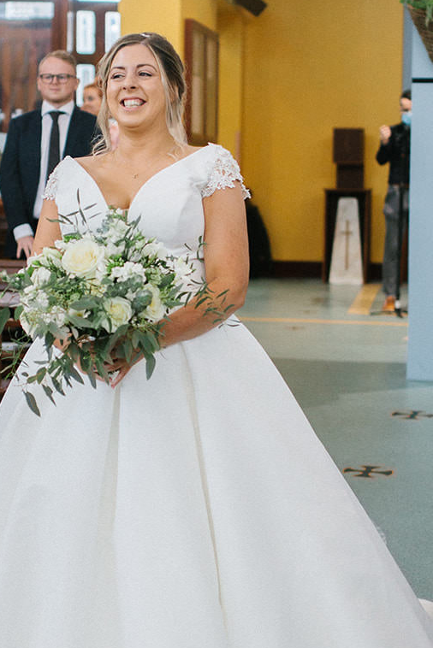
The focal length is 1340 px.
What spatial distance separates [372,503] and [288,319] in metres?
6.30

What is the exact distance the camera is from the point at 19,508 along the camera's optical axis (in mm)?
2534

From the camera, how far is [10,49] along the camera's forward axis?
1247 cm

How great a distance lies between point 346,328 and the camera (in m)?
10.8

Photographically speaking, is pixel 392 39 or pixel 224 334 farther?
pixel 392 39

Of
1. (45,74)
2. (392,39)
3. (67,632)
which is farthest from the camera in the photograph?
(392,39)

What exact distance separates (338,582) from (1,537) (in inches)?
25.8

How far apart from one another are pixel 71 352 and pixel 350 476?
3248mm

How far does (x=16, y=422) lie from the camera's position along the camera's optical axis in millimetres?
2703

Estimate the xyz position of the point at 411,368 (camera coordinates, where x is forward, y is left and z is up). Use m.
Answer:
(8.32, -1.19, -0.27)

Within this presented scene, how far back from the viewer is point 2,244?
8.72 m

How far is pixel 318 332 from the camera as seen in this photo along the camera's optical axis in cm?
1052

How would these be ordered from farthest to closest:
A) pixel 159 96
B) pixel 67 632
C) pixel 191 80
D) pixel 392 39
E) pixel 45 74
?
pixel 392 39 → pixel 191 80 → pixel 45 74 → pixel 159 96 → pixel 67 632

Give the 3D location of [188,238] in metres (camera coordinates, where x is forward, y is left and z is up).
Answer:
(2.85, 0.06, 0.18)

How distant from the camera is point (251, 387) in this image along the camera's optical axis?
2718 mm

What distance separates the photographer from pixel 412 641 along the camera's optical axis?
265cm

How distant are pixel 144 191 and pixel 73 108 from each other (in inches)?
145

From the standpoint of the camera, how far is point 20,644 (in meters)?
2.47

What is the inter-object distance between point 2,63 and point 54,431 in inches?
409

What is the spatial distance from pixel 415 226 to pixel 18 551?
5.97 metres

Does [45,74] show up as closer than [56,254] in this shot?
No

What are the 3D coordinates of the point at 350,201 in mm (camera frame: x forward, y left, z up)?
(15185, -1502, 1384)

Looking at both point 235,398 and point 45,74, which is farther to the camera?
point 45,74
